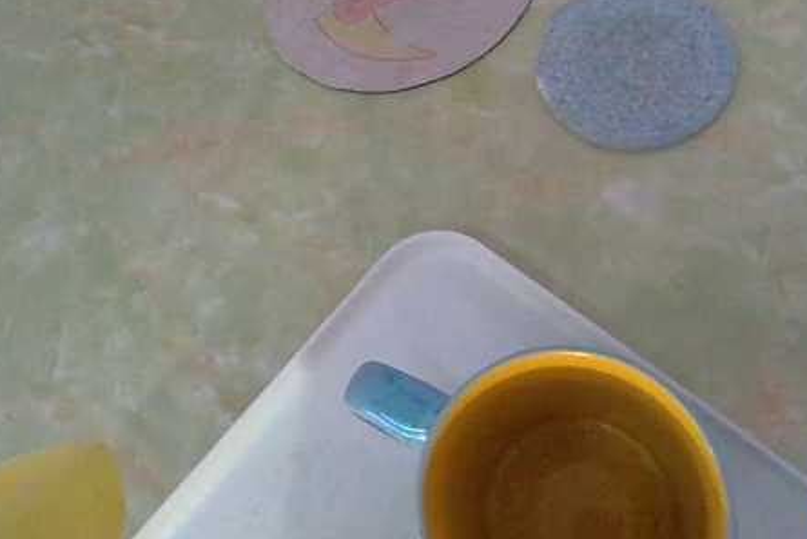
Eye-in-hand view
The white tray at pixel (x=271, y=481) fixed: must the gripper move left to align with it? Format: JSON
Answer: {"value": true}
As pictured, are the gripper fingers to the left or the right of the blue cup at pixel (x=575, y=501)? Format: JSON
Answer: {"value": "left"}
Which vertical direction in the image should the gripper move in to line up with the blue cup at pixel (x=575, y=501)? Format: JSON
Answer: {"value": "down"}
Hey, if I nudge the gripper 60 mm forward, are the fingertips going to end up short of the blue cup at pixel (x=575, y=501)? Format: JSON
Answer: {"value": true}
